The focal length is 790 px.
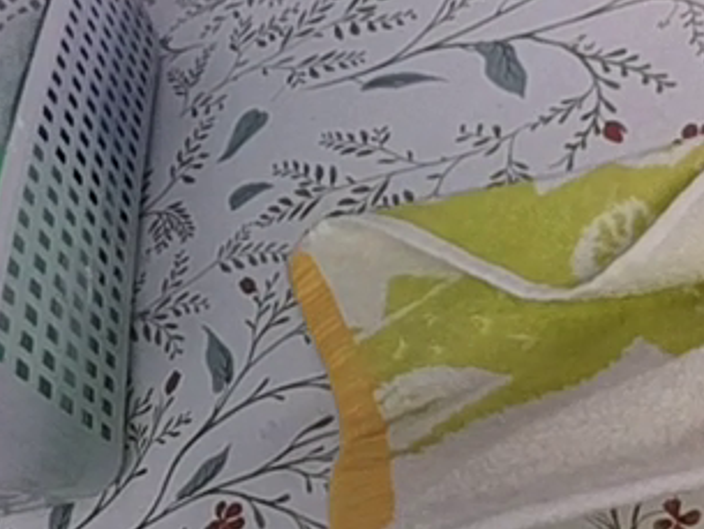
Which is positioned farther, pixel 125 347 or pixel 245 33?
pixel 245 33

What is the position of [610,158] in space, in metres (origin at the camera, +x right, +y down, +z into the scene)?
(0.089, -0.036, 0.259)

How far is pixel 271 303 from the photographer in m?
0.307

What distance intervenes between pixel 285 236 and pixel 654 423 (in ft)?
0.585

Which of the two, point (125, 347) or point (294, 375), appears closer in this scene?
point (294, 375)

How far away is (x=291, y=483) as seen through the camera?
0.263 m

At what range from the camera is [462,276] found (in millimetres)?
243

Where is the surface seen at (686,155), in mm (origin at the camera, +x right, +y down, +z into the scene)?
(102, -33, 224)

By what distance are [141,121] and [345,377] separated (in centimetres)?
20.0

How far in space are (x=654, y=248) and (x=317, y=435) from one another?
5.08 inches

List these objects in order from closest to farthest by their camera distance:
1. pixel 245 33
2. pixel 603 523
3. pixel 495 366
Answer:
pixel 603 523, pixel 495 366, pixel 245 33

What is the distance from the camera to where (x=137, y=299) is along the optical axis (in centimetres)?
35.0

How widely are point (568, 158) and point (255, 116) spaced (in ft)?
0.538

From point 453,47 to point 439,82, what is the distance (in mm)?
19

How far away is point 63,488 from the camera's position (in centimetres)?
27.7

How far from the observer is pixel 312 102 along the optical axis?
1.160 feet

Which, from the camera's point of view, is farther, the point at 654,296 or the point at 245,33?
the point at 245,33

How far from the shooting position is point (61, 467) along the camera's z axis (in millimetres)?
265

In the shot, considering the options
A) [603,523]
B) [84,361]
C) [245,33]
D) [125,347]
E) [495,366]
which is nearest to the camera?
[603,523]

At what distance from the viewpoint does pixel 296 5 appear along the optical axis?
399 mm

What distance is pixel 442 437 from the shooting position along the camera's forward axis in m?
0.227

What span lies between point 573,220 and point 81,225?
191 mm

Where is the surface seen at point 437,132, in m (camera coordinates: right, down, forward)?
(0.034, -0.052, 0.307)
